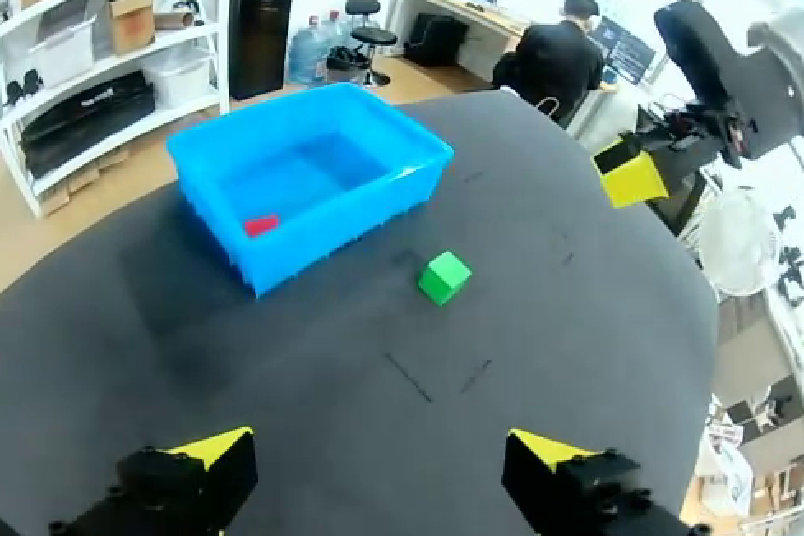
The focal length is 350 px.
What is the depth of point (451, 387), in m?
0.266
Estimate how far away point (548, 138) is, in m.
0.562
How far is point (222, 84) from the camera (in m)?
1.321
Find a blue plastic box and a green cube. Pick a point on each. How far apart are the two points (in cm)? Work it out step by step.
Blue plastic box: at (328, 160), depth ≈ 36.3 cm
Green cube: at (446, 275), depth ≈ 28.2 cm
Offset in the image plane ≈ 18.0 cm
Depth offset = 36.3 - 28.2 = 8.1 cm
Straight-line distance = sqrt(offset in the image plane^2 + depth offset^2) = sqrt(18.0^2 + 8.1^2) = 19.7 cm
